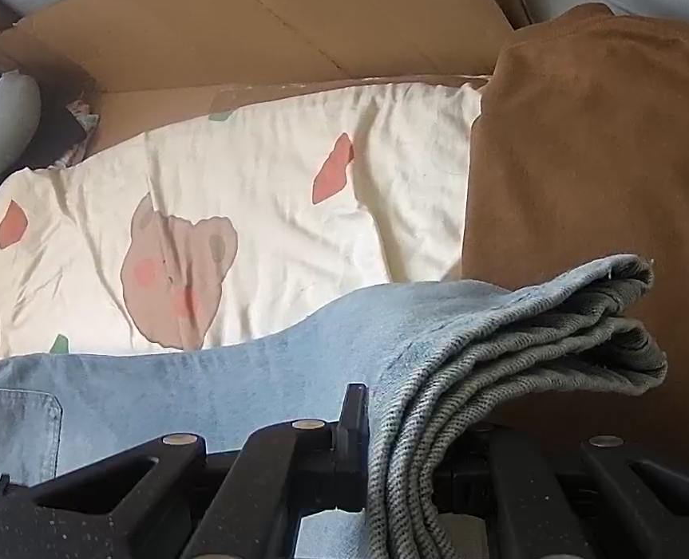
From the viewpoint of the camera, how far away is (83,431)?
64.5cm

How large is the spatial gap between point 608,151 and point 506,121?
72 mm

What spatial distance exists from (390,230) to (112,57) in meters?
0.532

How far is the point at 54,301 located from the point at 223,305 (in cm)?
32.0

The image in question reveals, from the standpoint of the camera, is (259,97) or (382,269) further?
(259,97)

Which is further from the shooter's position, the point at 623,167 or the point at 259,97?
the point at 259,97

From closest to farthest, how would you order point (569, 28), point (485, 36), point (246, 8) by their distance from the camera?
point (569, 28), point (485, 36), point (246, 8)

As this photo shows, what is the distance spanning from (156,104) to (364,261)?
18.68 inches

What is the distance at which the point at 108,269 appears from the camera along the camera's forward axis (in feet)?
2.399

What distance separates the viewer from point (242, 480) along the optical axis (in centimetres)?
8.0

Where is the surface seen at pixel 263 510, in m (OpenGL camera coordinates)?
(-0.011, -0.029, -0.072)

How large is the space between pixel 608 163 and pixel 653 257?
0.215 ft

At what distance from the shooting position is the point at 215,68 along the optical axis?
0.725 metres

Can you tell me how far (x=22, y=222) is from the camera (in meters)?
0.818

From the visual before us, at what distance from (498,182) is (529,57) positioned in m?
0.104

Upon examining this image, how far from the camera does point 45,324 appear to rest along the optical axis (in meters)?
0.764

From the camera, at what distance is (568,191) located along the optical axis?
349mm

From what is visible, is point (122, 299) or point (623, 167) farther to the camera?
point (122, 299)

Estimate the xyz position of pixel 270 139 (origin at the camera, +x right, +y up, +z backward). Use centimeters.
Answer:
(-8.5, 15.7, -66.5)

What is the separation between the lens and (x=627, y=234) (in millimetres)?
329

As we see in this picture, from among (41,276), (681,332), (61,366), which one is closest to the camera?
(681,332)

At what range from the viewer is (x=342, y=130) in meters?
0.610

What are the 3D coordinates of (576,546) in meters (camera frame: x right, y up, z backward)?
(0.027, -0.032, -0.062)
